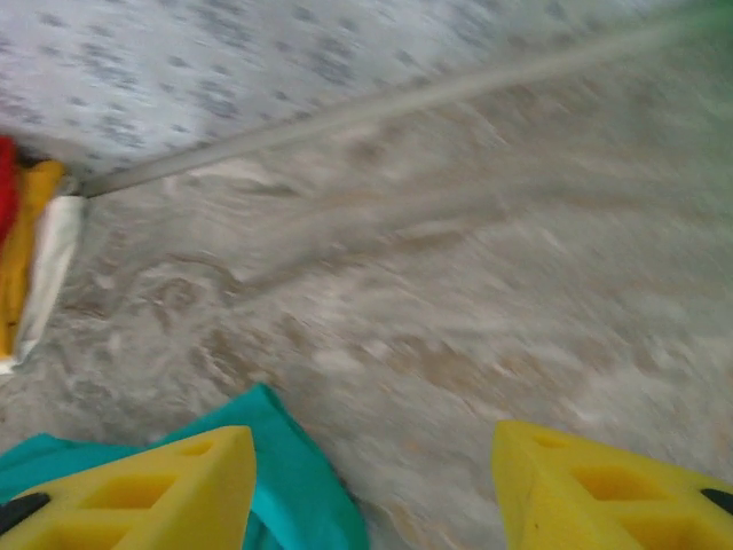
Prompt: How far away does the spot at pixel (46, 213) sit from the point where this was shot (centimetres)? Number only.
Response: 45.0

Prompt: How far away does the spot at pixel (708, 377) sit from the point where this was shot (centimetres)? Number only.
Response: 23.3

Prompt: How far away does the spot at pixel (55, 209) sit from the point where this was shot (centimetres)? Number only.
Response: 44.3

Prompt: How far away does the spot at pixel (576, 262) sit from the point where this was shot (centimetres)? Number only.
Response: 27.6

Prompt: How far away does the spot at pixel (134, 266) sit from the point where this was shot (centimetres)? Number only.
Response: 41.8

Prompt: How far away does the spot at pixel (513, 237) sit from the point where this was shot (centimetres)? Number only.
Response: 29.6

